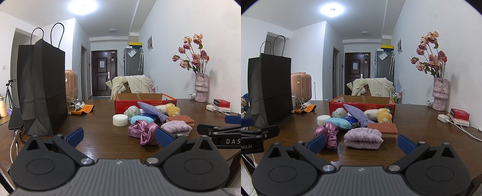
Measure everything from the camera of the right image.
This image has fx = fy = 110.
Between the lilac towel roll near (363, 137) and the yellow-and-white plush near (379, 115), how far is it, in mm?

185 millimetres

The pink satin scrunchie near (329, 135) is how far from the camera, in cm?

28.7 centimetres

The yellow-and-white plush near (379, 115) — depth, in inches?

17.5 inches

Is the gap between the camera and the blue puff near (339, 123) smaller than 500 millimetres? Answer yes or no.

Yes

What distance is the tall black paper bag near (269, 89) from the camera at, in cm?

35.8 centimetres

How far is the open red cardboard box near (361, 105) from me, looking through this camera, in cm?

52.5 centimetres

